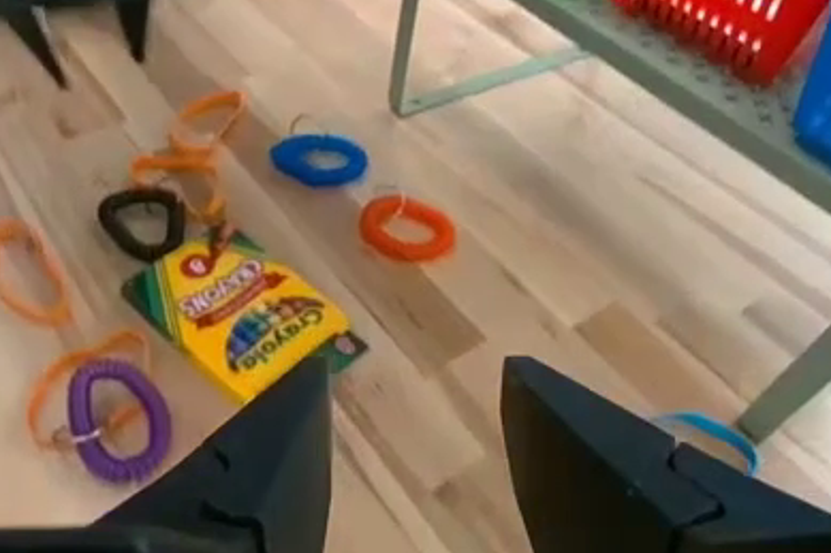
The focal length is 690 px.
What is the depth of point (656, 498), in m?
0.063
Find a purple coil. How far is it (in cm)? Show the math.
Pixel: (116, 468)
Edge pixels: (119, 361), (119, 481)
Size in the image = 481 - 361 = 120 px
Actual size ≈ 5.4 cm
Distance = focal length * actual size / size in the image = 690 * 5.4 / 120 = 31.1 cm
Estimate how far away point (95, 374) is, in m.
0.313
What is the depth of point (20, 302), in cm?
35.7
